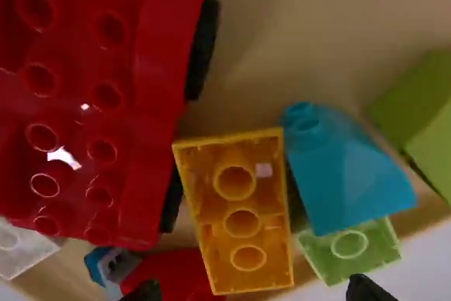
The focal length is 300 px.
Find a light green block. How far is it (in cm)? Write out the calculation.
Pixel: (349, 250)
Edges: (308, 261), (395, 232)
Span in pixels = sqrt((395 - 308)**2 + (261 - 232)**2) = 92 px
True span ~ 3.4 cm
Distance from the camera = focal length * true span / span in pixels = 300 * 3.4 / 92 = 11.1 cm
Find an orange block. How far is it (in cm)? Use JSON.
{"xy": [242, 218], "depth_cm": 10.7}
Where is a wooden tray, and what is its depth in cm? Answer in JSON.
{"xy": [295, 63], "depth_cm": 10.1}
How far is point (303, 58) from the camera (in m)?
0.100
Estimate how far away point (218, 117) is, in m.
0.109
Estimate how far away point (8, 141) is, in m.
0.086
